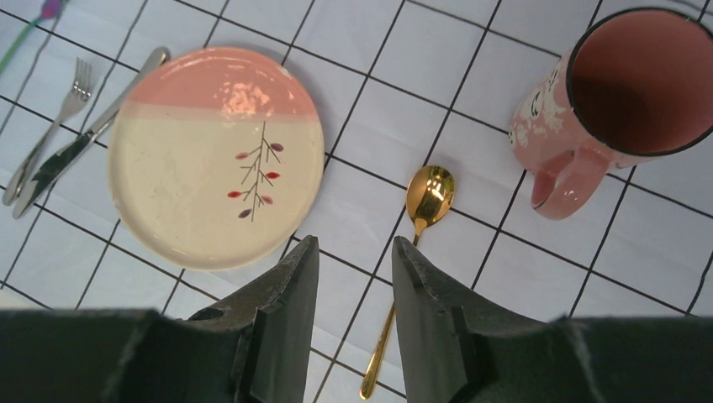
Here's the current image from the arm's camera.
Q1. Would you say the plate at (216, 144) is left or right of the gripper? Tell me briefly.
A1. Easy: left.

Q2. Which is closest to the gripper fingers — the spoon at (431, 185) or the silver fork? Answer in a sentence.
A2. The spoon is the nearer one.

Q3. Quick check: fingertips to the plate, along the approach axis, how far? Tell me briefly.
A3. About 17.5 cm, forward only.

Q4. how far is the pink mug in front of gripper along the direction its pointing
Tell me briefly.
A4. Approx. 14.5 cm.

Q5. how much left or right till im lined up with the pink mug
Tell me briefly.
A5. 19.9 cm to the right, more or less.

